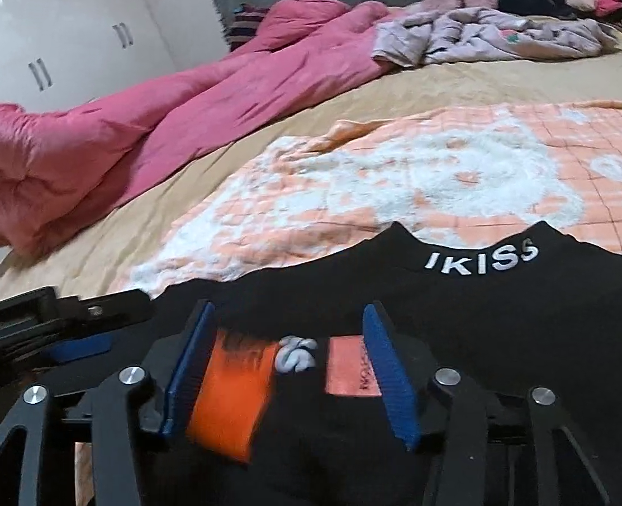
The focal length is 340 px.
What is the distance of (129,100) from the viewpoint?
74.3 cm

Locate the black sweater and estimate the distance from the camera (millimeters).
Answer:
(543, 332), 180 millimeters

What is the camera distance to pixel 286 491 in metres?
0.162

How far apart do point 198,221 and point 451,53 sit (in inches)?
29.31

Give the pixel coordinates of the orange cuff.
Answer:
(231, 402)

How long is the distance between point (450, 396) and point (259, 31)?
1948 mm

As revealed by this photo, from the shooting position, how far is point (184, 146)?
780 mm

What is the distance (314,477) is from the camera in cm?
15.7

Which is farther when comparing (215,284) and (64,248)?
(64,248)

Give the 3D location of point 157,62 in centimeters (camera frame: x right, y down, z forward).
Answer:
(-124.7, -153.8, 228.2)

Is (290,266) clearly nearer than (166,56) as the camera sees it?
Yes

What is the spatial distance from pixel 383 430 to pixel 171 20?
9.806 feet

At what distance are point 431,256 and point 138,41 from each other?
2844 millimetres

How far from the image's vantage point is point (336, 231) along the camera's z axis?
33.3cm

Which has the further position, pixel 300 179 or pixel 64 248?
pixel 64 248

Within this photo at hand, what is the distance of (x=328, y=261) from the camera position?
0.977 feet

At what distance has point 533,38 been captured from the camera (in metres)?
0.577

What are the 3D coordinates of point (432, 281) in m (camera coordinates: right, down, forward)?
(0.092, 0.022, 0.248)

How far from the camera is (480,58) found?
670mm
